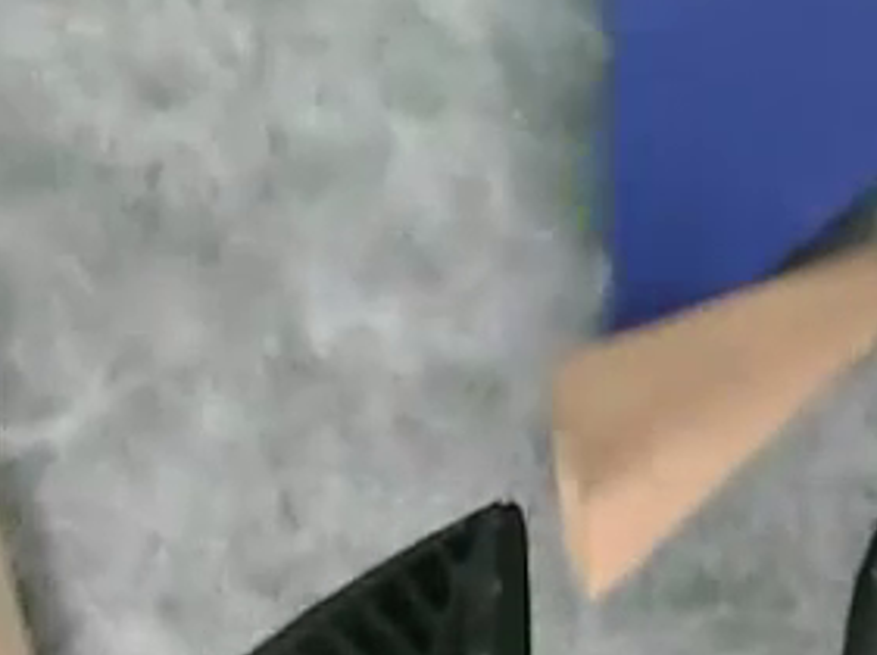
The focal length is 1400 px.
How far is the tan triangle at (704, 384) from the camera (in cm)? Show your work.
Physical span ≈ 1.6 cm
Edge pixels: (650, 325), (762, 447)
Apparent span = √((762 − 650)² + (447 − 325)²) = 166 px
Depth = focal length × physical span ÷ apparent span = 1400 × 1.6 ÷ 166 = 13.5 cm
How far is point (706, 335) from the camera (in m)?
0.14
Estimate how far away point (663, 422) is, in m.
0.13
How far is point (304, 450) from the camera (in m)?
0.15
